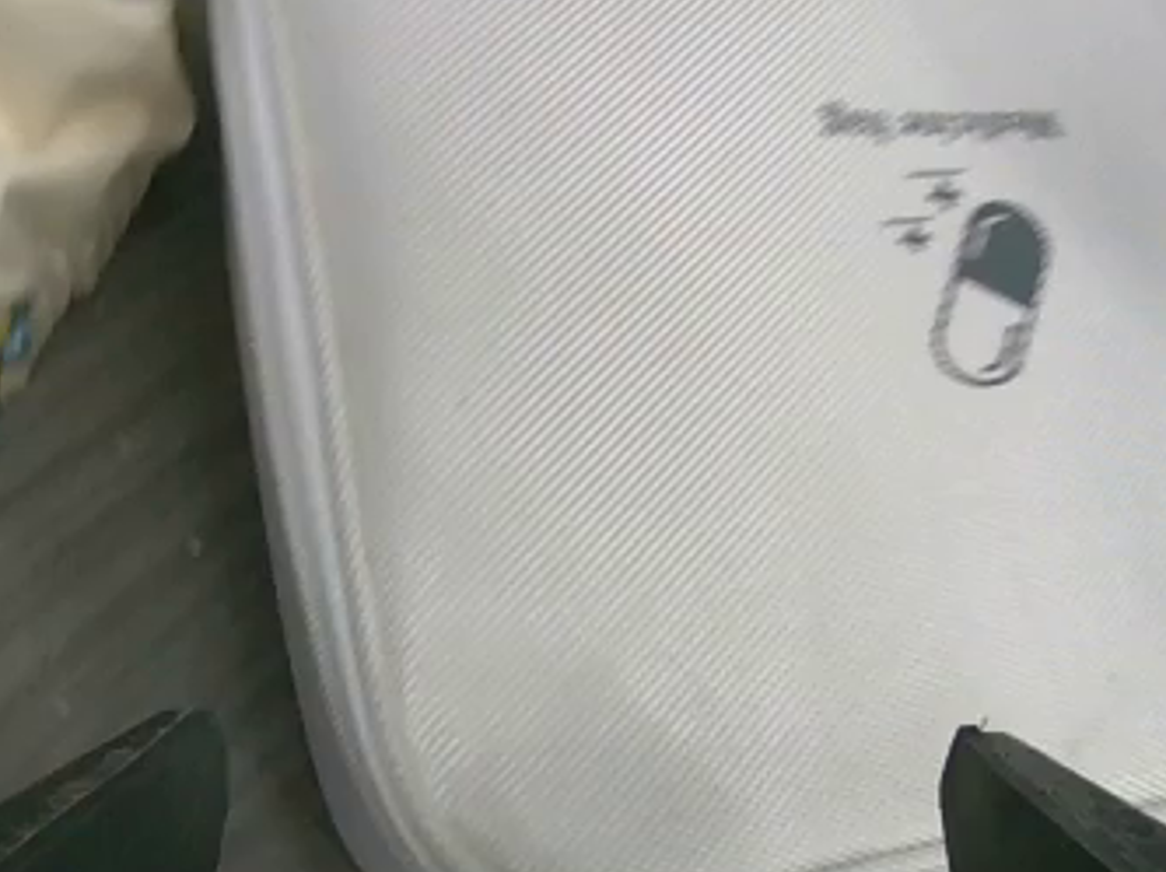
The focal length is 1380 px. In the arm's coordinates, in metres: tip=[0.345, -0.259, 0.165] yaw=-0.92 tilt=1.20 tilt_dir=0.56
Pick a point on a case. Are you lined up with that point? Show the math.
Case: at (866, 236)
Spot straight below the gripper: (505, 808)
Gap right in the picture ≈ 0.062 m
Gap up in the picture ≈ 0.104 m
Picture right, in the arm's axes = (cos(yaw), sin(yaw)) = (cos(-0.92), sin(-0.92)) = (0.606, -0.796)
Picture up, in the arm's axes = (-sin(yaw), cos(yaw)) = (0.796, 0.606)
Move = gap right × picture right + gap up × picture up = 0.062 × (0.606, -0.796) + 0.104 × (0.796, 0.606) = (0.120, 0.014) m
New position = tip + move = (0.345, -0.259) + (0.120, 0.014) = (0.465, -0.245) m
Length of the move = √(0.120² + 0.014²) = 0.121 m
Lined up (within 0.02 m)? 0.121 ≥ 0.02, so no
